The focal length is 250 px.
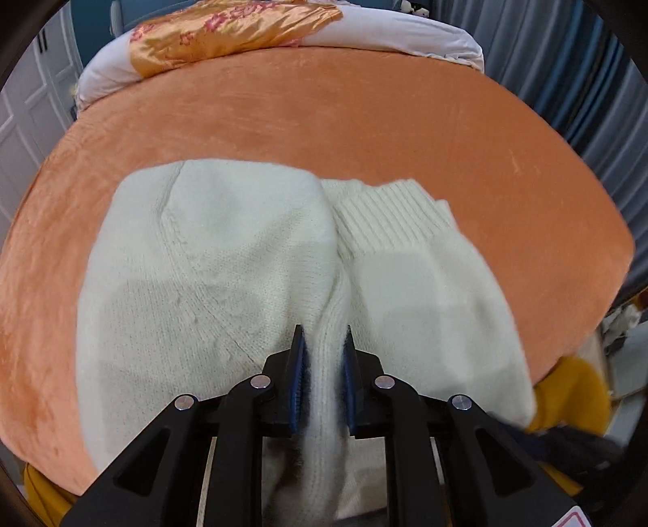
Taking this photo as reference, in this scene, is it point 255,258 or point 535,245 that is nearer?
point 255,258

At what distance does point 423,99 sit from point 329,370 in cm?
49.3

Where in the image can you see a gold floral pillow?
(226, 33)

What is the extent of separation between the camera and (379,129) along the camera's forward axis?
291 millimetres

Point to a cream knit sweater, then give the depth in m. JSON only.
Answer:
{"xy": [226, 258], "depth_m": 0.151}

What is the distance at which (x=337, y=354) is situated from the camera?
0.11 meters

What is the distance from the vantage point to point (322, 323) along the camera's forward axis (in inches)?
4.87

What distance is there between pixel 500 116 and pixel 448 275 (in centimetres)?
56.0

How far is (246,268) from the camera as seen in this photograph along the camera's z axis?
150 millimetres

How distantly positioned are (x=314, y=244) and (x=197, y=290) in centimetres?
7.9

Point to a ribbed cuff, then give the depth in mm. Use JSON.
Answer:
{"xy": [389, 219], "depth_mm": 184}

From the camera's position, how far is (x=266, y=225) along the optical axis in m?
0.16

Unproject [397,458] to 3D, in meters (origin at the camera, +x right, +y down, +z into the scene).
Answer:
(0.017, 0.045, 0.046)

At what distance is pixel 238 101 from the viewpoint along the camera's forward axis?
1.073 feet

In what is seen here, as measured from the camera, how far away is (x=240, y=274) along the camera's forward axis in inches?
5.82

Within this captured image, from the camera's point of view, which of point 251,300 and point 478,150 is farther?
point 478,150

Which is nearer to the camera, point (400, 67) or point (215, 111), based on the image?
point (215, 111)

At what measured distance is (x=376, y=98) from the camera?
34.5cm

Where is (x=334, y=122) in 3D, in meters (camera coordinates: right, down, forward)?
(0.012, -0.199, 0.292)

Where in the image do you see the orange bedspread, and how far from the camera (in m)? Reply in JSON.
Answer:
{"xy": [324, 114], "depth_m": 0.302}

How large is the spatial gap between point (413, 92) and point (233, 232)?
47.0 cm
